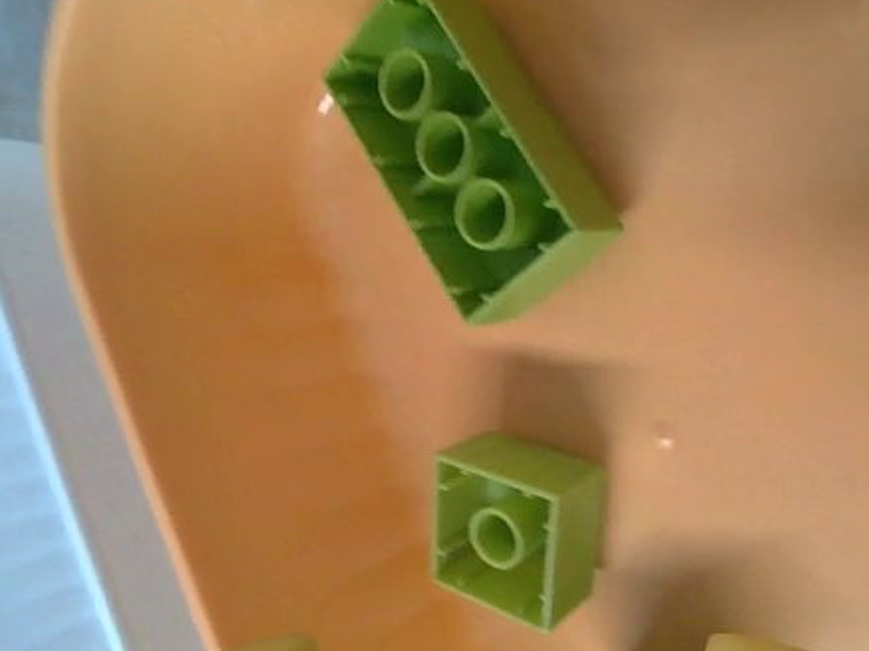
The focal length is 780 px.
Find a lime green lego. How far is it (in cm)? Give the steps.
Location: (509, 216)
Opposite edges: (372, 12), (555, 288)
Apparent size = √((555 - 372)² + (288 - 12)²) = 331 px
Physical size ≈ 6.4 cm
Depth = focal length · physical size / apparent size = 780 · 6.4 / 331 = 15.1 cm
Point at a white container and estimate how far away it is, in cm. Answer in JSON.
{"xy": [28, 592], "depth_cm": 30.3}
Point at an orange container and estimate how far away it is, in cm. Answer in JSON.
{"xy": [844, 365], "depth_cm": 13.6}
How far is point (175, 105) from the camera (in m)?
0.154
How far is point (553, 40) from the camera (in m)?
0.151
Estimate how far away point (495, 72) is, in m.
0.147
